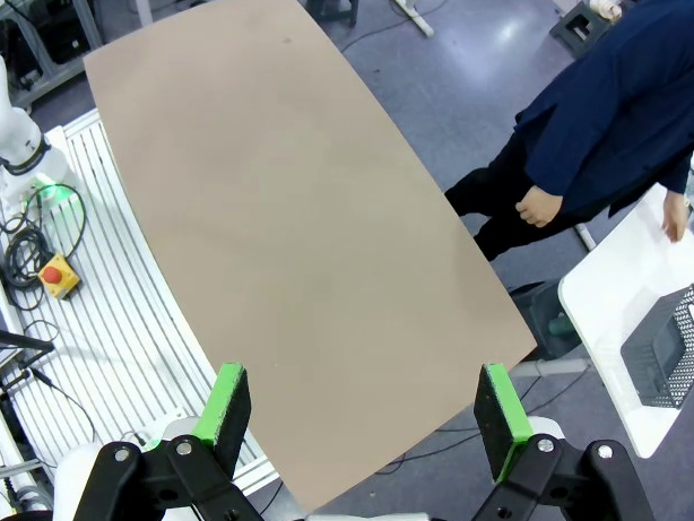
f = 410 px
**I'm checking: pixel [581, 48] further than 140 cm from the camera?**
yes

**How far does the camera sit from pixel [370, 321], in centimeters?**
78.1 cm

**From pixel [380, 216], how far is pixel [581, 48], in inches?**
109.7 in

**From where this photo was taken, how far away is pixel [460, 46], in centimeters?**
225.0 cm

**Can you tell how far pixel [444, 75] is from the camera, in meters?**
2.148 m

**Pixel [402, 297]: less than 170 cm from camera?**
yes

